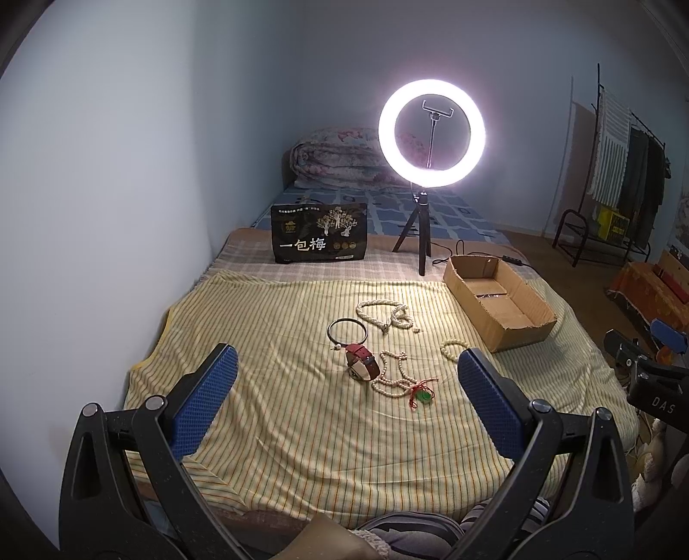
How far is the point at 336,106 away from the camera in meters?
1.53

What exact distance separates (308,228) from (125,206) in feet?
1.37

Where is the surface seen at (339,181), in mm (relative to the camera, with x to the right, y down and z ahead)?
(-27, -468, 1319)

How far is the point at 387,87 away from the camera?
141.9cm

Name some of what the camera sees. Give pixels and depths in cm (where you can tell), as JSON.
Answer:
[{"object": "tripod", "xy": [431, 138]}, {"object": "black printed bag", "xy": [320, 233], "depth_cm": 64.1}, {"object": "red-strapped watch", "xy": [362, 366], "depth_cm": 35.8}, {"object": "long cream bead necklace", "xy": [383, 315]}, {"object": "green pendant", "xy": [424, 396], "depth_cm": 35.1}, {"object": "small cream bead bracelet", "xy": [452, 350]}]

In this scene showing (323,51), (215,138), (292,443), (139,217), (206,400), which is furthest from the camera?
(323,51)

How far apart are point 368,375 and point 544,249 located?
2.10 m

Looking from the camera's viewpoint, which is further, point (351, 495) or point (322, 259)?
point (322, 259)

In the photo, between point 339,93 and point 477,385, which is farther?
point 339,93

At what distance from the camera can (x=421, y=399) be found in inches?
13.64

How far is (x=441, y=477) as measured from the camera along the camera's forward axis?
240mm

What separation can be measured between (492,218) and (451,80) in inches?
45.09

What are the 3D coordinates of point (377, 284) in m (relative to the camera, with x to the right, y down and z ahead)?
(0.072, 0.028, 0.588)

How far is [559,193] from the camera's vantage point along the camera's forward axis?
5.585 ft

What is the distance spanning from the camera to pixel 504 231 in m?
1.95

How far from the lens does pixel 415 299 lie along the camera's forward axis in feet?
1.81

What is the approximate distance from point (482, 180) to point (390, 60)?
3.678 ft

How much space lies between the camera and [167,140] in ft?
1.25
